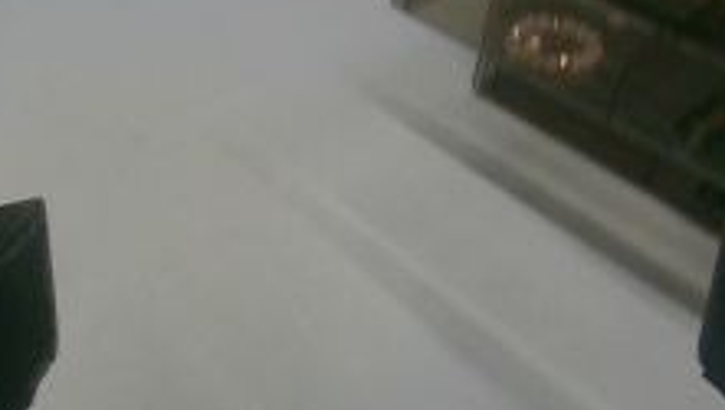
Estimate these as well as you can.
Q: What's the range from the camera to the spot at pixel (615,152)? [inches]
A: 11.0 inches.
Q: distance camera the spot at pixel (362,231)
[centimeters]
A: 25.1 centimeters.
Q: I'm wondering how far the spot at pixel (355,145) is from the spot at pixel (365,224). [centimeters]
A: 4.3 centimeters.
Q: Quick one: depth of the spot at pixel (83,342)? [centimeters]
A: 20.8 centimeters.
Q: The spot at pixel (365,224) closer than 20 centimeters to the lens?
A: No.
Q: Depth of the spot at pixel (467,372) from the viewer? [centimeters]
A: 21.4 centimeters.
